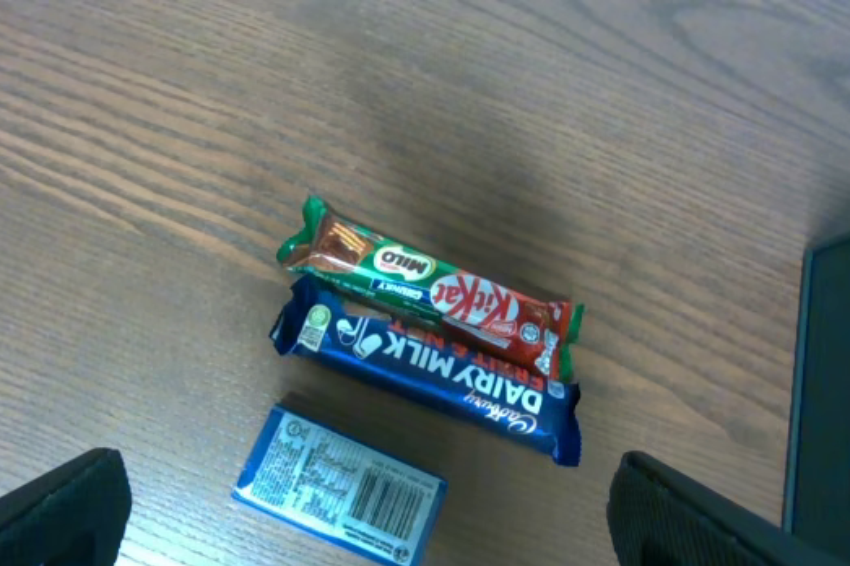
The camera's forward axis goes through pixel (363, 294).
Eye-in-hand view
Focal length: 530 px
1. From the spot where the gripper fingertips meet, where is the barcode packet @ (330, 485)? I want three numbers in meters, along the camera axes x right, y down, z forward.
(-0.012, 0.040, 0.107)
